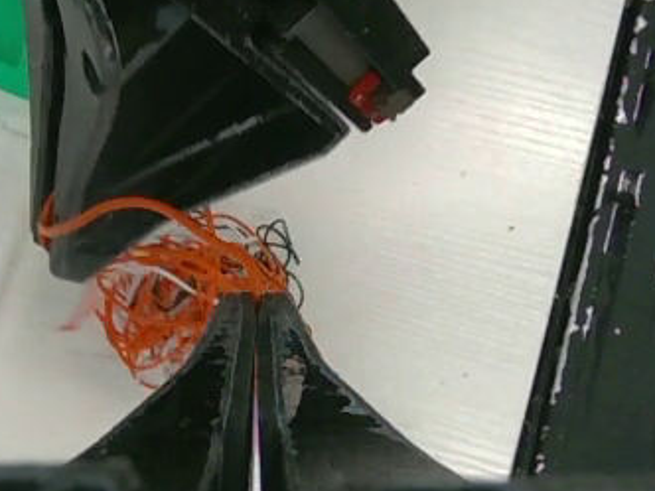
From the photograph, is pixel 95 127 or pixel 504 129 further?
pixel 504 129

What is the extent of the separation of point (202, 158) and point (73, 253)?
3.8cm

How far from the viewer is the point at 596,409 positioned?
431 mm

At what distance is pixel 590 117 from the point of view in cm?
43.8

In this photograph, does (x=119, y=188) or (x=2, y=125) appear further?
(x=2, y=125)

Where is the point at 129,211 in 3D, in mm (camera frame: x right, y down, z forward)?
(-46, -8, 195)

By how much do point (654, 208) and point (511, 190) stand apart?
2.81 inches

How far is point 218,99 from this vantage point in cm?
17.9

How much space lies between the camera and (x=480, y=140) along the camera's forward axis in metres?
0.43

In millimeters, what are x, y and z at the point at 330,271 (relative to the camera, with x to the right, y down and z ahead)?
(1, 12, 428)

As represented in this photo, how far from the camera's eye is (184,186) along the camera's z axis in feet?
0.65

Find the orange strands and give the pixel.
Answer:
(158, 316)

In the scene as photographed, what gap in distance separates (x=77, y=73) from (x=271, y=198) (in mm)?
268

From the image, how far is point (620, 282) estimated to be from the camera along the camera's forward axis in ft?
1.43

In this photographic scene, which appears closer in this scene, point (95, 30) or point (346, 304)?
point (95, 30)

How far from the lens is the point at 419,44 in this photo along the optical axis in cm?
16.4

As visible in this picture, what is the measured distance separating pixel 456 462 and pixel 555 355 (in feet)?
0.23

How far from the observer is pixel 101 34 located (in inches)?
5.45
